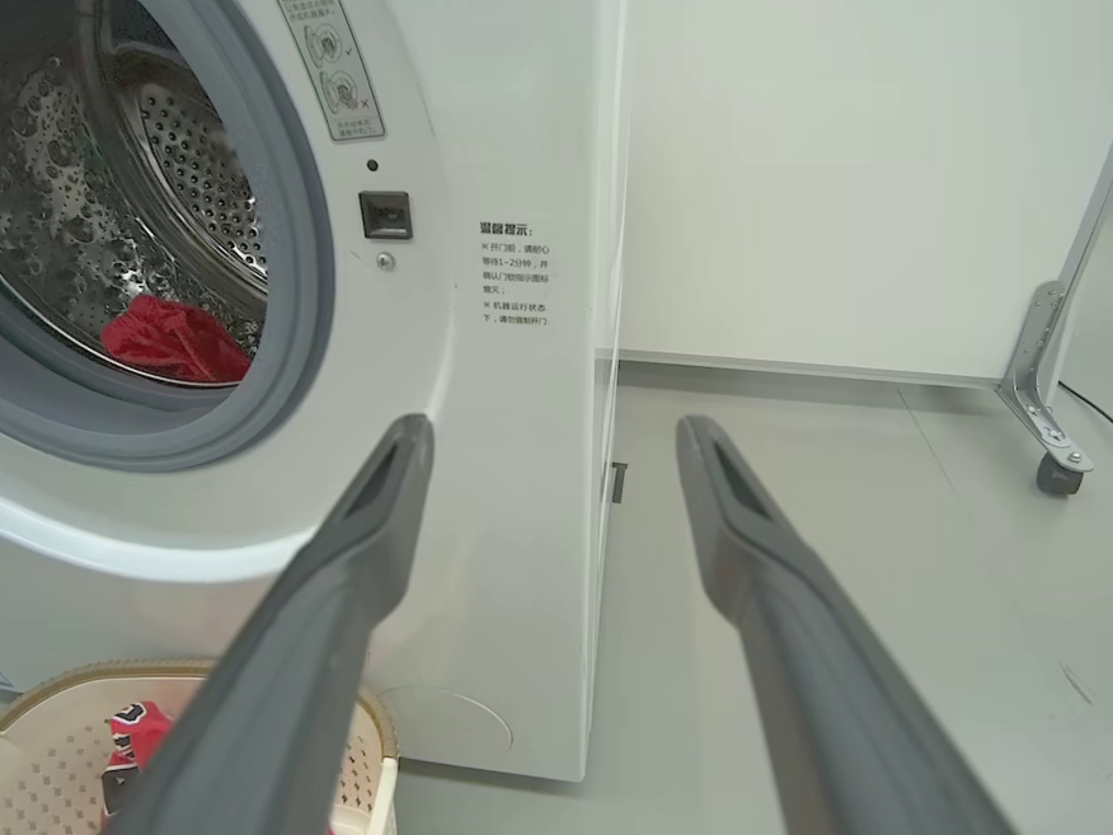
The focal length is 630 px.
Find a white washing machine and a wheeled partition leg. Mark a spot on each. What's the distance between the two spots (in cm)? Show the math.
White washing machine: at (262, 125), depth ≈ 24.8 cm
Wheeled partition leg: at (1065, 464), depth ≈ 72.6 cm
Offset in the image plane ≈ 77.6 cm
Depth offset = 72.6 - 24.8 = 47.8 cm
Straight-line distance = √(offset in the image plane² + depth offset²) = √(77.6² + 47.8²) = 91.1 cm
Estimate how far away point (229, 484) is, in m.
0.364
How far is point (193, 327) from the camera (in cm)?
45.5
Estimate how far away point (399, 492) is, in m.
0.084
